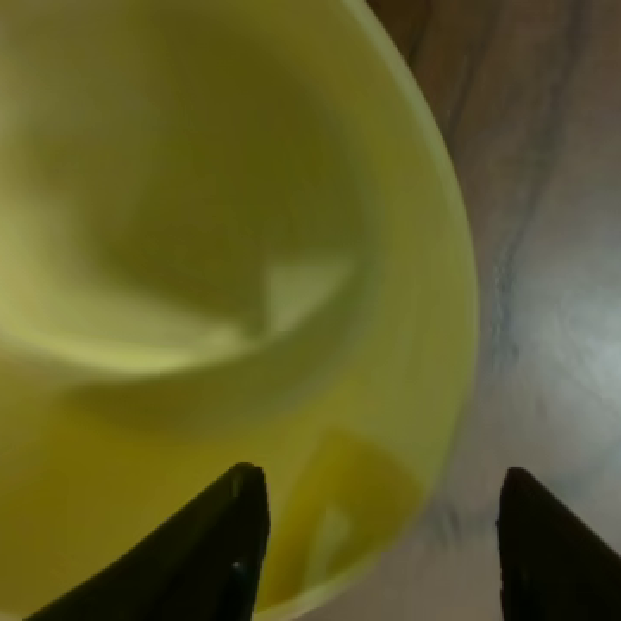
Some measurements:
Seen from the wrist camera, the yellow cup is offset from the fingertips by 4.7 cm to the left.
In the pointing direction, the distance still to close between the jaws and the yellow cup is 3.6 cm.
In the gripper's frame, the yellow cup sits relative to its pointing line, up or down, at 2.8 cm up.
